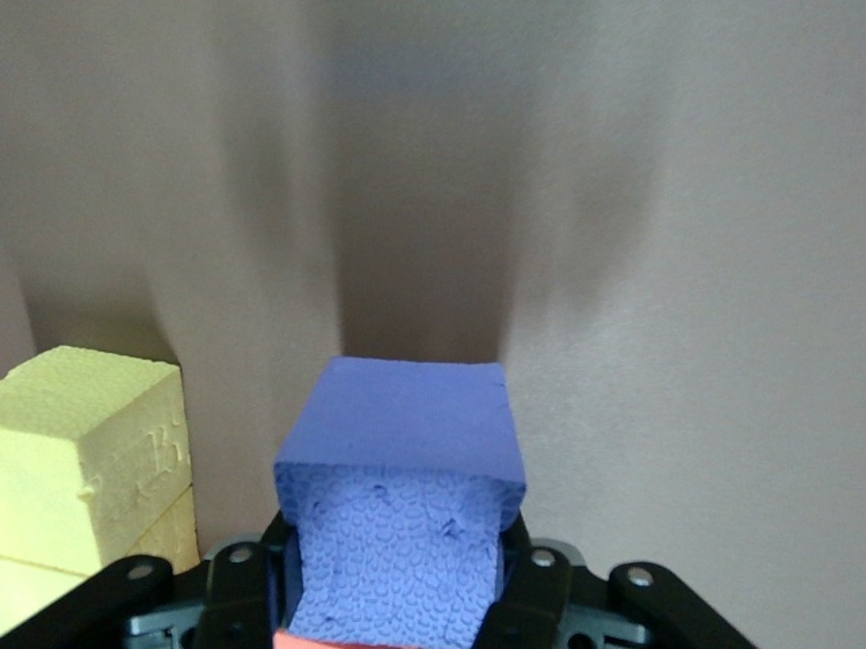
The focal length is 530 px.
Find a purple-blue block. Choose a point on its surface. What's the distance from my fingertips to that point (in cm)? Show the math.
Where the fingertips would meet: at (404, 528), depth ≈ 16.4 cm
Purple-blue block: at (398, 469), depth ≈ 12.0 cm
Ahead = object depth - fingertip depth = 12.0 - 16.4 = -4.4 cm
Right of the fingertips ≈ 0.1 cm
Down from the fingertips ≈ -3.0 cm
Distance = √(ahead² + right² + down²) = √((-4.4)² + 0.1² + (-3.0)²) = 5.3 cm
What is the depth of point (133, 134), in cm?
19.0
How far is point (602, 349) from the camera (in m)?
0.191
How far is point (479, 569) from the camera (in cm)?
13.0
